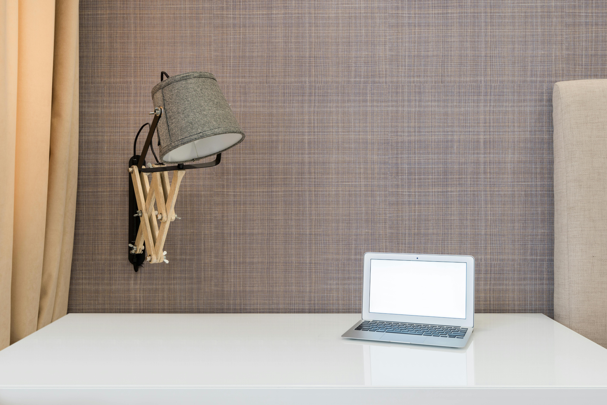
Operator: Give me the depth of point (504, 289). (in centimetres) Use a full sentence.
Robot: Looking through the camera, point (504, 289) is about 184cm away.
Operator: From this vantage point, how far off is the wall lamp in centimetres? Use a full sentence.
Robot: From the viewpoint of this photo, the wall lamp is 153cm away.
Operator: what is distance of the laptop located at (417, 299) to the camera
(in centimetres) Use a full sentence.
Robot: The estimated depth of the laptop located at (417, 299) from the camera is 165cm.
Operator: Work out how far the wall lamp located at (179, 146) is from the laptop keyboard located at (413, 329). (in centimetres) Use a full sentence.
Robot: The real-world distance between the wall lamp located at (179, 146) and the laptop keyboard located at (413, 329) is approximately 76cm.
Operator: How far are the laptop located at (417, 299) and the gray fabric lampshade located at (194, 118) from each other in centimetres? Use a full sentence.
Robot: The Euclidean distance from the laptop located at (417, 299) to the gray fabric lampshade located at (194, 118) measures 76cm.
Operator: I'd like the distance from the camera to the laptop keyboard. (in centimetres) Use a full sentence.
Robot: The laptop keyboard has a depth from the camera of 158cm.
